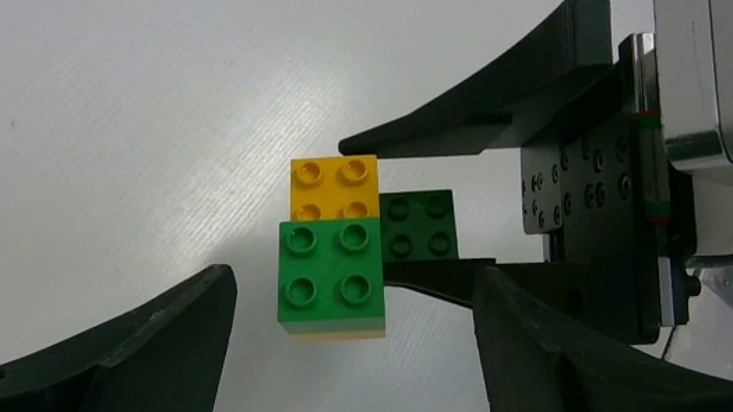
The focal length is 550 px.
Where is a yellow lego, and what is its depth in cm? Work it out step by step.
Position in the image: (335, 187)
Opposite edges: (291, 189), (378, 186)
Span in pixels = √((378 − 291)² + (189 − 186)²) = 87 px
Physical span ≈ 3.1 cm
Distance = focal length × physical span / span in pixels = 550 × 3.1 / 87 = 19.6 cm
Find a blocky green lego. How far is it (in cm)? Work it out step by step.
Position in the image: (330, 259)
Opposite edges: (279, 277), (381, 277)
Span in pixels = 381 − 279 = 102 px
Physical span ≈ 3.0 cm
Distance = focal length × physical span / span in pixels = 550 × 3.0 / 102 = 16.2 cm
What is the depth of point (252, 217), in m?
0.36
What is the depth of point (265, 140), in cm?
37.7
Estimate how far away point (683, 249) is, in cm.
13.7
